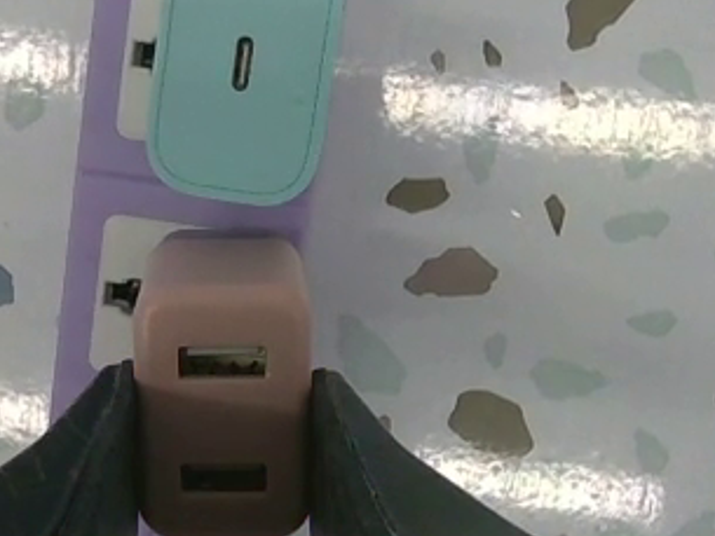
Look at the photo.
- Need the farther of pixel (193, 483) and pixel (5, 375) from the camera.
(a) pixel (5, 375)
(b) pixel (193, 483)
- a
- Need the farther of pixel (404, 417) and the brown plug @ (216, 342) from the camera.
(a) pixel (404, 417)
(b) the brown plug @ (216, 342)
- a
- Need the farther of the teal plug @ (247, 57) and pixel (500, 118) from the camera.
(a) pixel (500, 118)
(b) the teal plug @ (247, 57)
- a
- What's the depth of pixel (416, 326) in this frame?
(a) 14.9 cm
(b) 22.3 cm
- b
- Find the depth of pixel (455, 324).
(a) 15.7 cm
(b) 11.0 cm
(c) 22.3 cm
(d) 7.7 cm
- c
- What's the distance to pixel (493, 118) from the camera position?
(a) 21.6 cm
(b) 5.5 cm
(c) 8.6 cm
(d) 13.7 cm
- a
